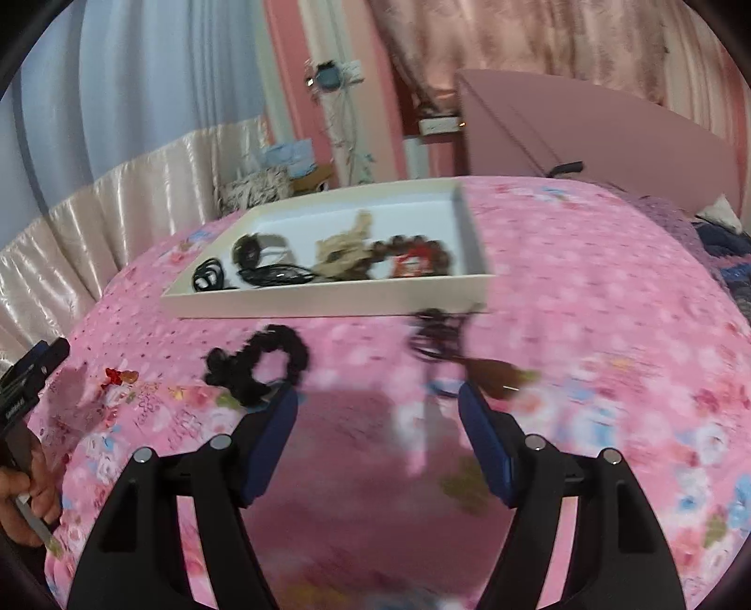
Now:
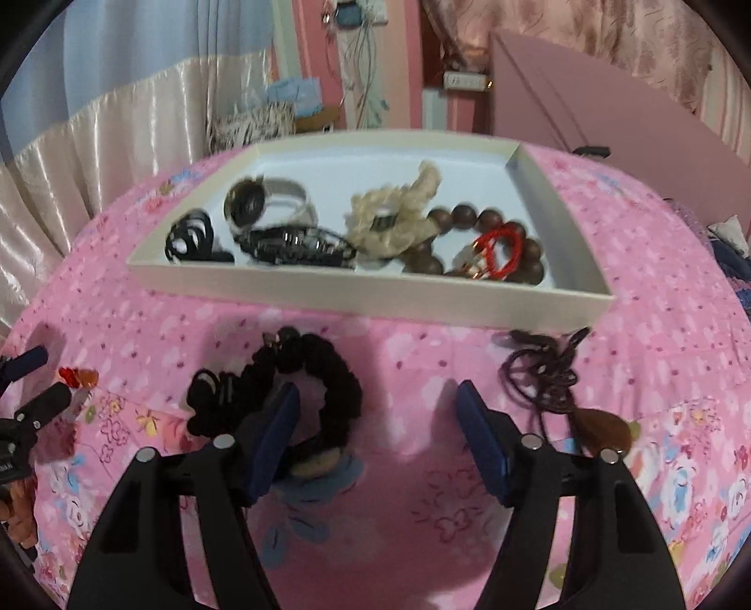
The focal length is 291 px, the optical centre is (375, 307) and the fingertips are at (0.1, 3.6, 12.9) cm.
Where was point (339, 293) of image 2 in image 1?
[301, 300]
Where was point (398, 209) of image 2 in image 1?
[343, 246]
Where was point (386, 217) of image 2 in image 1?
[336, 252]
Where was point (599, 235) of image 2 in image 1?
[518, 238]
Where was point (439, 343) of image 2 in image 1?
[367, 326]
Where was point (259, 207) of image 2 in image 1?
[257, 255]
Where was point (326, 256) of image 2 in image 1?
[295, 279]
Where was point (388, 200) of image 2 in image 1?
[338, 241]
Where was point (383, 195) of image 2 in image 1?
[336, 238]
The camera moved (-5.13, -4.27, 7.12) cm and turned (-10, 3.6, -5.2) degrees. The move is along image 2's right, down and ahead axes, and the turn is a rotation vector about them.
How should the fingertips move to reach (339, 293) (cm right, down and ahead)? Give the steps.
In image 1: (301, 300)
Lens distortion: small
Corrected for the turn = (301, 300) rotated by (10, -3.6, 5.2) degrees = (283, 240)
Disparity in x = 283 - 339 = -56 px
Pixels from centre = 283 - 375 = -92 px
Depth = (focal length · move right - pixels from centre · move ahead) / disparity = (291 · (-5.13) - (-92) · 7.12) / (-56) = (-1492.83 - (-655.04)) / (-56) = -837.79 / (-56) = 15.0 cm
Right of the camera = (x - centre x) · depth / focal length = (339 - 375) · 15.0 / 291 = -1.9 cm
Down from the camera = (y - centre y) · depth / focal length = (293 - 307) · 15.0 / 291 = -0.7 cm
From the fingertips = (right, down, depth) - fingertips = (-1.9, -0.7, 15.0) - (0.1, 3.6, 12.9) = (-2.0, -4.3, 2.1) cm
Between the fingers? no
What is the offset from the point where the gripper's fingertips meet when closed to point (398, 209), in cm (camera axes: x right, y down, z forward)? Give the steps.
In image 1: (343, 246)
Lens distortion: small
Corrected for the turn = (343, 246) rotated by (10, -3.6, 5.2) degrees = (330, 186)
Disparity in x = 330 - 398 = -68 px
Pixels from centre = 330 - 375 = -45 px
Depth = (focal length · move right - pixels from centre · move ahead) / disparity = (291 · (-5.13) - (-45) · 7.12) / (-68) = (-1492.83 - (-320.4)) / (-68) = -1172.43 / (-68) = 17.2 cm
Right of the camera ≈ 1.4 cm
Down from the camera ≈ -6.0 cm
From the fingertips = (right, down, depth) - fingertips = (1.4, -6.0, 17.2) - (0.1, 3.6, 12.9) = (1.3, -9.6, 4.3) cm
Between the fingers? no
